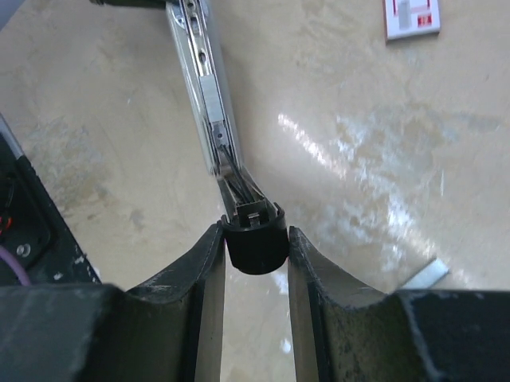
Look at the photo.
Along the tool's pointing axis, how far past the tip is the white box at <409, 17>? around 7.4 in
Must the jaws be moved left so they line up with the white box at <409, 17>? nope
